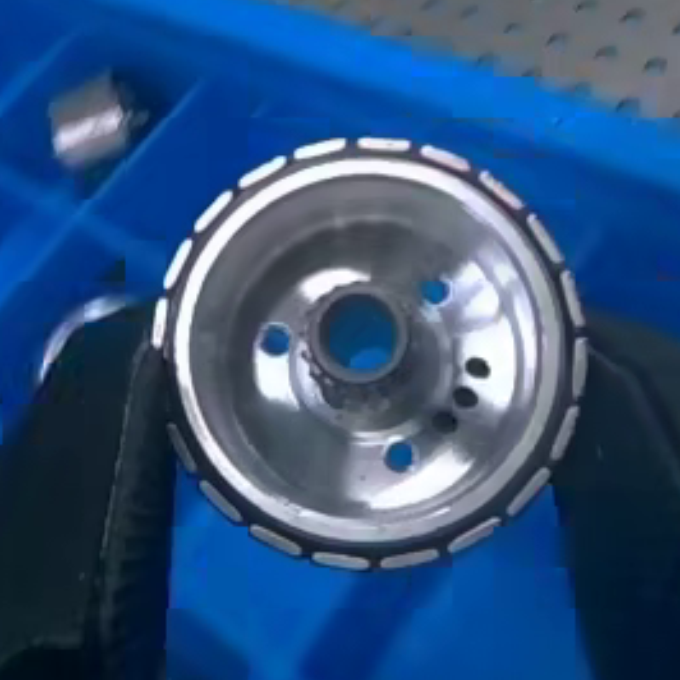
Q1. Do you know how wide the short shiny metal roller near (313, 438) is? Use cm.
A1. Looks like 3.7 cm.

